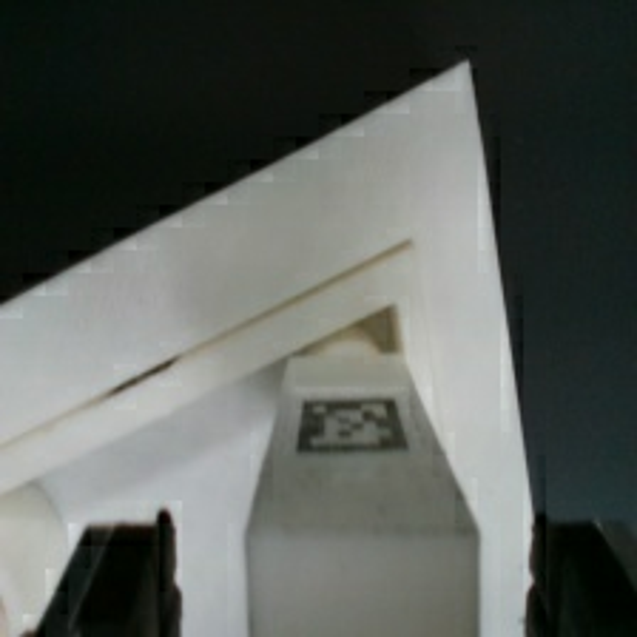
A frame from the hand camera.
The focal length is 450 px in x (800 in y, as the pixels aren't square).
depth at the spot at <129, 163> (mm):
143
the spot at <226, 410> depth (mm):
147
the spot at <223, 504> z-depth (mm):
150
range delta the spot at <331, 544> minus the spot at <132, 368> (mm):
-59
